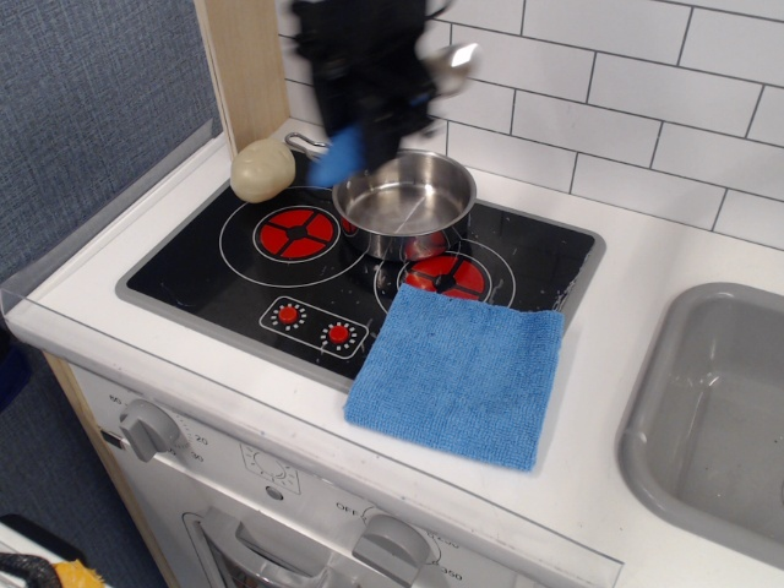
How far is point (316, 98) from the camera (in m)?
0.386
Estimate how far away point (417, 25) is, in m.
0.358
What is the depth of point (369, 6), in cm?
32.7
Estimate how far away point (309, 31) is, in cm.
36.3
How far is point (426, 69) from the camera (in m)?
0.342
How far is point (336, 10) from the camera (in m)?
0.333
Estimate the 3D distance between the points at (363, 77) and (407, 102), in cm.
2.9
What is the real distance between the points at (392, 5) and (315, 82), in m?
0.061
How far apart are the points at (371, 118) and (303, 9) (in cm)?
7.0
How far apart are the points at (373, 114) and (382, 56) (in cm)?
2.7
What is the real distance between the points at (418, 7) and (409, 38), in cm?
1.4
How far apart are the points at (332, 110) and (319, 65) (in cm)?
2.8
